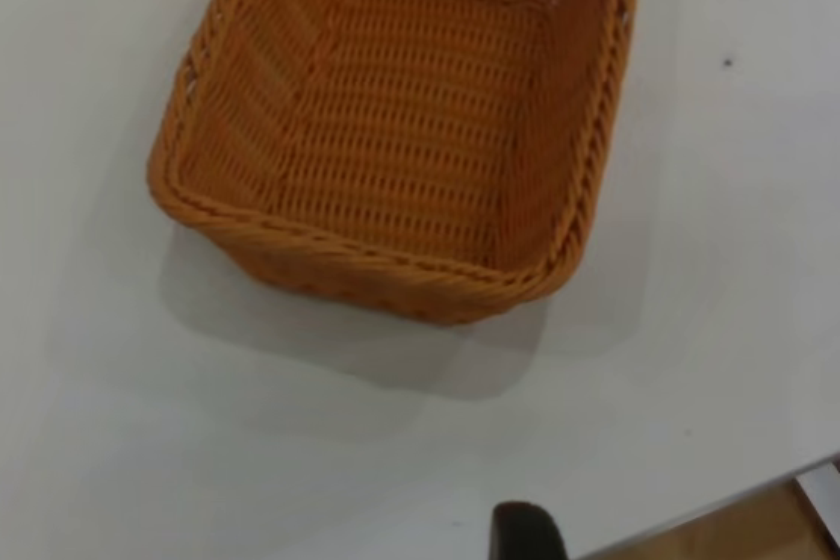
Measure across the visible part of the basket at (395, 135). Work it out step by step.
Real size ≈ 20.7 cm
Opposite edges: (150, 155), (607, 155)
Apparent size = 607 − 150 = 457 px
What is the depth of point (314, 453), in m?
0.449
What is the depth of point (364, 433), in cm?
45.4
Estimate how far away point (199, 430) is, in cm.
45.6
